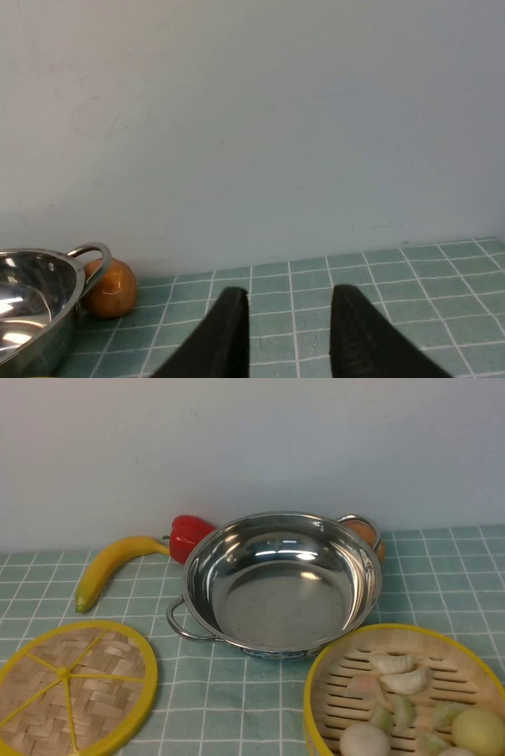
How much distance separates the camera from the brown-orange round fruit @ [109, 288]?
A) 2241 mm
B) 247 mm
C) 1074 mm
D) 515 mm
D) 515 mm
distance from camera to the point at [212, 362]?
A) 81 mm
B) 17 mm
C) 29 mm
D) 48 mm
A) 81 mm
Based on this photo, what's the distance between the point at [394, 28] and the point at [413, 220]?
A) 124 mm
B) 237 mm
B) 237 mm
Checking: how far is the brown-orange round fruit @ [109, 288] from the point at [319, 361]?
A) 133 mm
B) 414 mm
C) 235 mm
C) 235 mm
